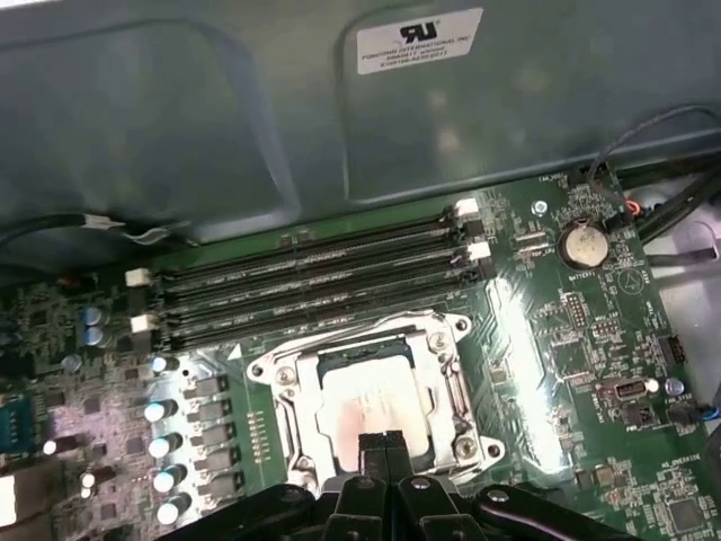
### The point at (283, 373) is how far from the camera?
~19.6 centimeters

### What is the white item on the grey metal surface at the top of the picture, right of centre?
It is a printed label.

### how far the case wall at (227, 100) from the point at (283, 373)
~11.8 centimeters

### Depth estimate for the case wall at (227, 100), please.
~11.8 centimeters

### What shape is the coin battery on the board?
Round, like a disc

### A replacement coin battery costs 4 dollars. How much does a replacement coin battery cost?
4 dollars

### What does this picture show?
It shows a black gripper over a green computer motherboard, with a processor socket and memory slots, inside a grey metal case.

